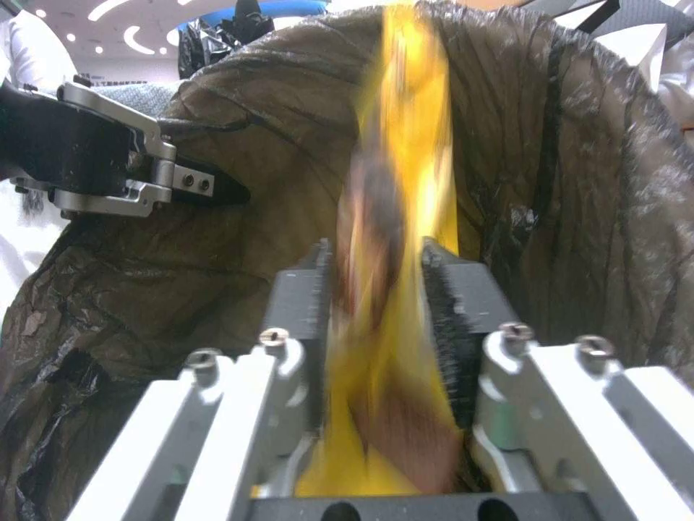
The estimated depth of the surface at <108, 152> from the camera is 17 centimeters.
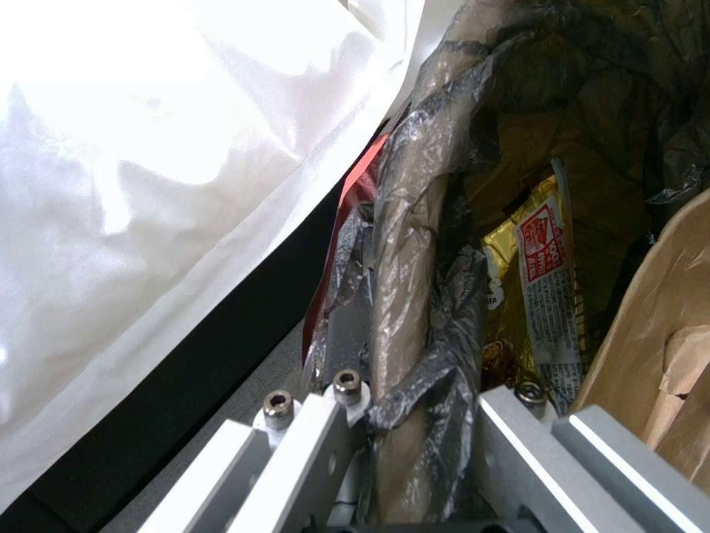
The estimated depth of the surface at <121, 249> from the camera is 24 centimeters.
